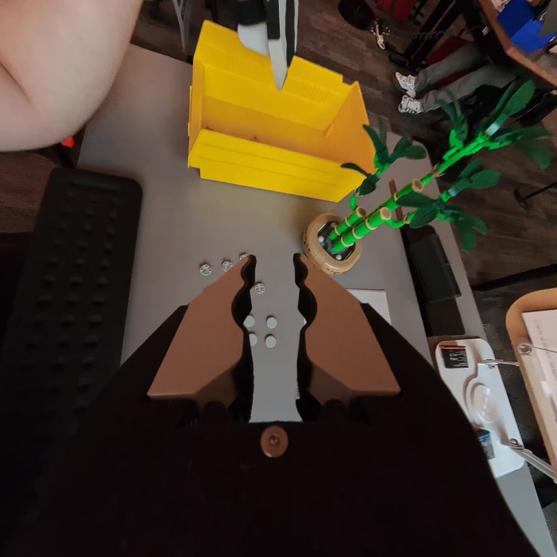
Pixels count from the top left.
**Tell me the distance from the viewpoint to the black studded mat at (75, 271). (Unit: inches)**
10.4 in

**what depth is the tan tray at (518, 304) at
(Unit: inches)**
13.3 in

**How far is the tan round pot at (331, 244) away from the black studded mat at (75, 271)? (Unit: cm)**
33.1 cm

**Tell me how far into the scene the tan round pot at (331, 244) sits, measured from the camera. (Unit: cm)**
36.4 cm

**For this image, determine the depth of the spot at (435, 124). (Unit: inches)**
87.9 in

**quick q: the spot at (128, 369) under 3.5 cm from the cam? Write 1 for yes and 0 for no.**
0

